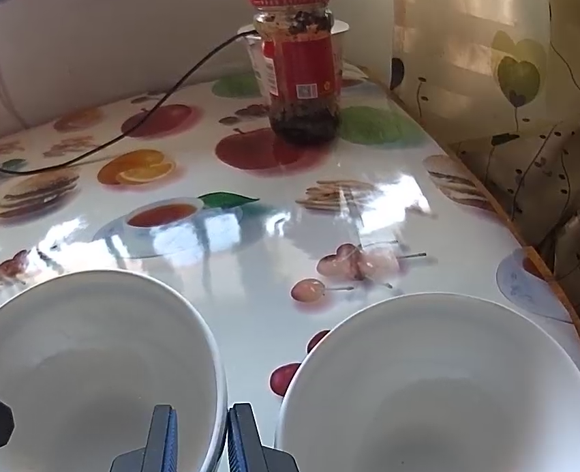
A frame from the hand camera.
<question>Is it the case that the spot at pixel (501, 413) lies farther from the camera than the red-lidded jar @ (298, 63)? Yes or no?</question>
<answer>No.</answer>
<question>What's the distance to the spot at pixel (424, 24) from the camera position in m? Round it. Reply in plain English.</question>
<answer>Seen from the camera, the spot at pixel (424, 24) lies at a depth of 0.42 m.</answer>
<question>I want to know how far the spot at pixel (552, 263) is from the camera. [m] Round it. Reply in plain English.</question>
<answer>The spot at pixel (552, 263) has a depth from the camera of 0.41 m.</answer>
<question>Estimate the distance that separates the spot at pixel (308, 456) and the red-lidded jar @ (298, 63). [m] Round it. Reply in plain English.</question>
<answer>The Euclidean distance from the spot at pixel (308, 456) to the red-lidded jar @ (298, 63) measures 0.29 m.</answer>
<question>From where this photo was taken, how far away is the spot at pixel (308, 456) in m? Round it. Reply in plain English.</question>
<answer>The spot at pixel (308, 456) lies at roughly 0.12 m from the camera.</answer>
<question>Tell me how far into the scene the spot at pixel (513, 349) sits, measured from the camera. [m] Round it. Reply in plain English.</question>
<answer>Relative to the camera, the spot at pixel (513, 349) sits at a depth of 0.14 m.</answer>
